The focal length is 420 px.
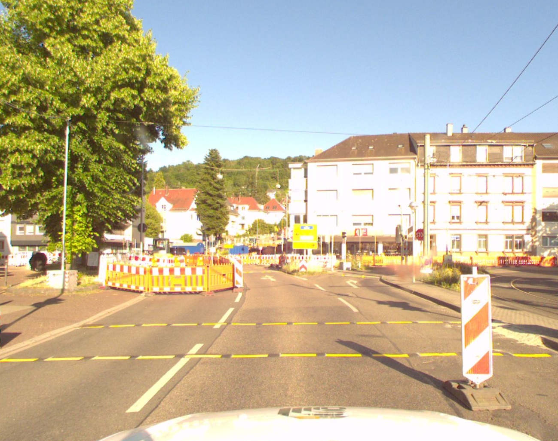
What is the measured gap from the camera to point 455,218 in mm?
46230

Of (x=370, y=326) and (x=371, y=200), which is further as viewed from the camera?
(x=371, y=200)

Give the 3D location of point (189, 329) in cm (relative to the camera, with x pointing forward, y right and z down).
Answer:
(837, -177, 216)

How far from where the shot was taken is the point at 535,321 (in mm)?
8163

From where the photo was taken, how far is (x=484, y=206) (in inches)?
1811

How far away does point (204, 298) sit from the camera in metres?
14.0

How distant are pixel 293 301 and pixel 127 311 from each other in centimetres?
466

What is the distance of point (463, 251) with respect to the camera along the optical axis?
4573cm

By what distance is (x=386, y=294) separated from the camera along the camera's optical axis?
14213mm

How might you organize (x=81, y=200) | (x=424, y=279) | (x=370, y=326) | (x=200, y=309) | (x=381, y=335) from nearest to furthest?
(x=381, y=335) < (x=370, y=326) < (x=200, y=309) < (x=81, y=200) < (x=424, y=279)

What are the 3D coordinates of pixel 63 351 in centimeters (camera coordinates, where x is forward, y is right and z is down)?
(681, -342, 208)

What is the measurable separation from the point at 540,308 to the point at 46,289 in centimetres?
1589

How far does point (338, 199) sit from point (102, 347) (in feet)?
143

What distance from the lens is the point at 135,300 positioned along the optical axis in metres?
13.9

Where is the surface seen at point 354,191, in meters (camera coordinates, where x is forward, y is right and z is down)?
(48.98, 9.13, -3.30)

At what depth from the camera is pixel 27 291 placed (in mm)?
14541

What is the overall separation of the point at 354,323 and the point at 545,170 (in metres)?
47.3

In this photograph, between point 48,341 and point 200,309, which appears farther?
point 200,309

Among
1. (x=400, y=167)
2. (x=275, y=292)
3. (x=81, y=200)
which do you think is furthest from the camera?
(x=400, y=167)

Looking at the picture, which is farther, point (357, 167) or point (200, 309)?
point (357, 167)

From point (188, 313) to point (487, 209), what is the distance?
144ft

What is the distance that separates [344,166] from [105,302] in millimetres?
39524

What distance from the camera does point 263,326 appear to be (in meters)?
8.60
